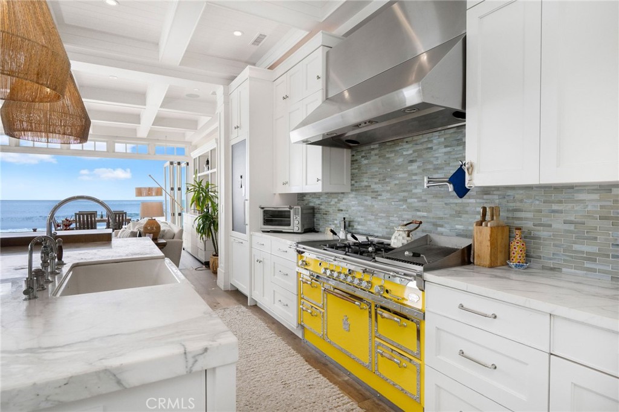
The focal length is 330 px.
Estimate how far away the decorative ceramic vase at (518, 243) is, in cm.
194.0
